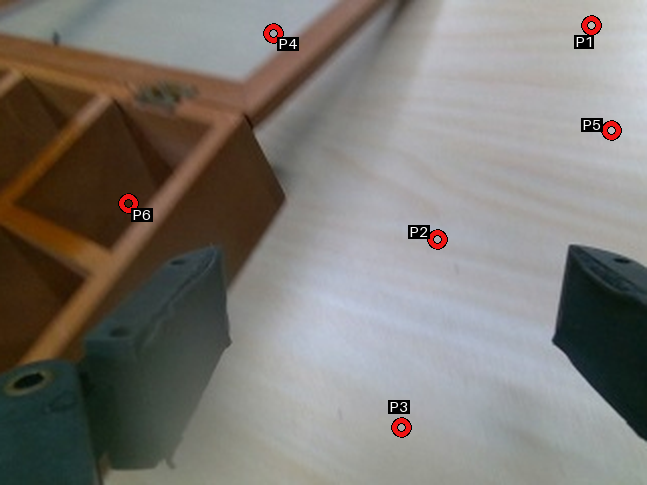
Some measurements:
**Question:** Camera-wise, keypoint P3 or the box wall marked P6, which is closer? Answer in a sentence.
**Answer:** It's keypoint P3.

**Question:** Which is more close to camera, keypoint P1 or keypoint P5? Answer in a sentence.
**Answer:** The closer one is keypoint P5.

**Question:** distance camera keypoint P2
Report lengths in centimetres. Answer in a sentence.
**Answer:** It's about 17.2cm away.

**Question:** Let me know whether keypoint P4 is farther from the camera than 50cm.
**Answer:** No.

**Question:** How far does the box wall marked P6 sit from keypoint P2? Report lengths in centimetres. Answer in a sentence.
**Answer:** I get 13.6cm.

